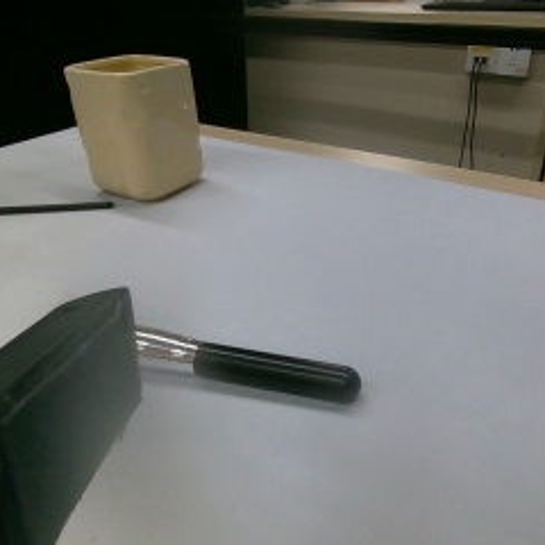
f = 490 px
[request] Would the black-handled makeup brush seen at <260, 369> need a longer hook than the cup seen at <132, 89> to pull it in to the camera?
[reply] No
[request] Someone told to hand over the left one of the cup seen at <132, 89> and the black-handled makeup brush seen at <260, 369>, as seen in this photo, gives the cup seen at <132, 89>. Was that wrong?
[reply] No
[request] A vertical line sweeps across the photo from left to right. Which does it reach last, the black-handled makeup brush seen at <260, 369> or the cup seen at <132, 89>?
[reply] The black-handled makeup brush
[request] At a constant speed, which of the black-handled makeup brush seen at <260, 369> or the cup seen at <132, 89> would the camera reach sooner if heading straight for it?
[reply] The black-handled makeup brush
